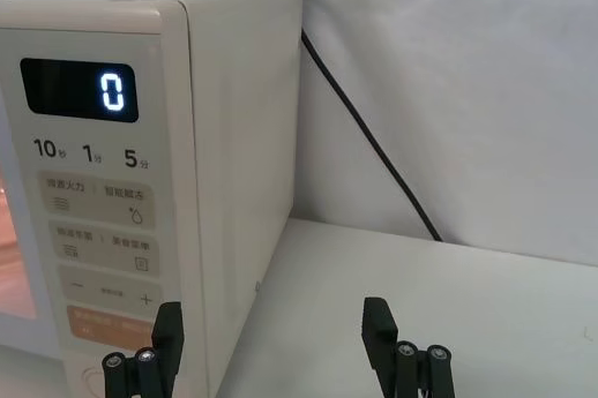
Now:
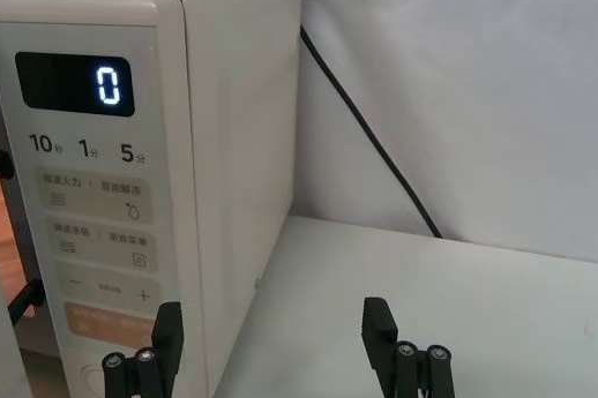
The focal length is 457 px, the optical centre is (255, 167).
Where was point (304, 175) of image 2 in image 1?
[304, 178]
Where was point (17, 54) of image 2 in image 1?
[23, 60]
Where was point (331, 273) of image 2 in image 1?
[332, 276]
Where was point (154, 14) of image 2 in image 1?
[158, 22]
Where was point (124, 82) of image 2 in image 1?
[128, 89]
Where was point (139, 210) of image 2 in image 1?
[141, 215]
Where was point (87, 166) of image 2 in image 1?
[90, 171]
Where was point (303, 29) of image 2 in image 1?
[304, 33]
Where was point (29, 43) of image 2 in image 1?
[34, 49]
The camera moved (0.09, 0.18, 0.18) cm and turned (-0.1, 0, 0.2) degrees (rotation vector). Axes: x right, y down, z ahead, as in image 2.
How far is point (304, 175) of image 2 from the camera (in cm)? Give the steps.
In image 1: (304, 178)
Lens distortion: small
Corrected for the turn = (304, 178) rotated by (0.1, 0, -0.2) degrees = (304, 177)
Parallax in y = 177 - 175 = 2 px, too small to triangulate
Depth by eye ≈ 50.0 cm
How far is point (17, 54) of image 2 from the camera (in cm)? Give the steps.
In image 1: (23, 60)
Lens distortion: small
Corrected for the turn = (23, 60) rotated by (0.1, 0, -0.2) degrees = (23, 60)
Parallax in x = 23 - 17 = 6 px, too small to triangulate
Depth by eye ≈ 18.3 cm
